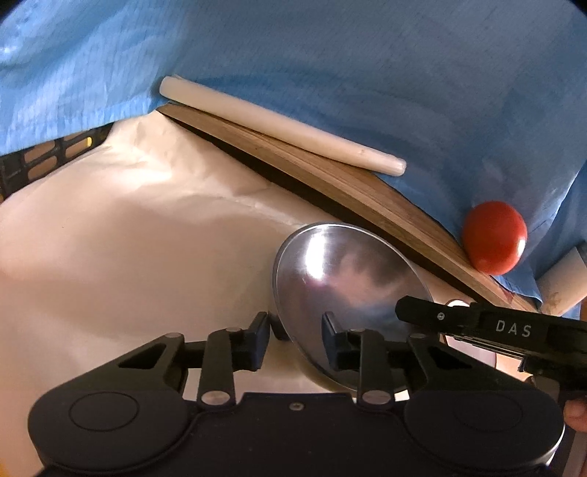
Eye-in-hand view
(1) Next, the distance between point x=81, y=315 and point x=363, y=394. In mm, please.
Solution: About 160mm
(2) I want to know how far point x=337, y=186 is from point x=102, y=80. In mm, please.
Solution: About 213mm
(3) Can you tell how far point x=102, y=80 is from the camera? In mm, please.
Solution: About 141mm
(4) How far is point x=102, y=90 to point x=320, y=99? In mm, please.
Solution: About 191mm
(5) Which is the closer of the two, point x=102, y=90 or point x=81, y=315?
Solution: Point x=81, y=315
